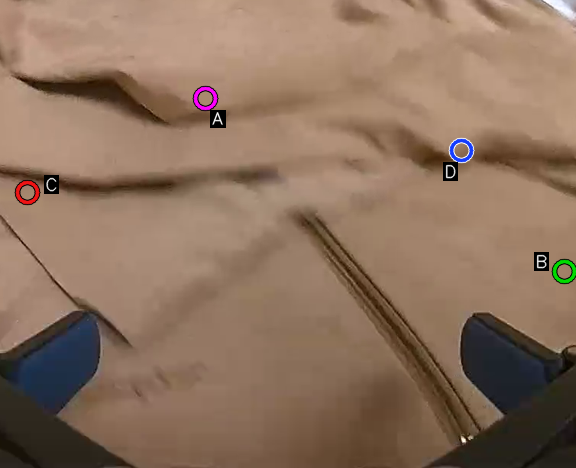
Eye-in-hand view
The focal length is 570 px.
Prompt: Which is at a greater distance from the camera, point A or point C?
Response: point A

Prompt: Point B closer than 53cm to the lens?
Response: yes

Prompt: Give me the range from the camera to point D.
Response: around 28.9cm

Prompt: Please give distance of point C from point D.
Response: around 22.3cm

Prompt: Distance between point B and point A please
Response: around 20.9cm

